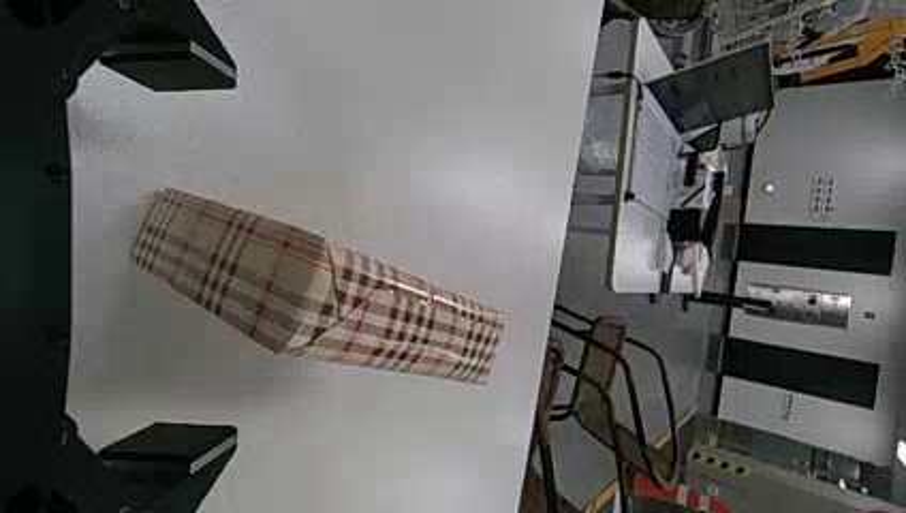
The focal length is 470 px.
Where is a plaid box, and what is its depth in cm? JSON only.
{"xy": [319, 302], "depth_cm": 11.3}
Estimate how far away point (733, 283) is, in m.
8.922
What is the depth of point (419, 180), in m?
0.299
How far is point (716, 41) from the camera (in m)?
4.674
